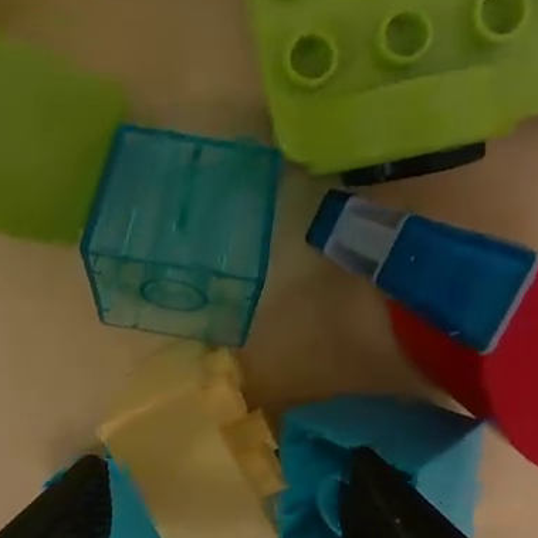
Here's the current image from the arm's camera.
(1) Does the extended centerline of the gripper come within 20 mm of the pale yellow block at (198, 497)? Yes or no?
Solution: yes
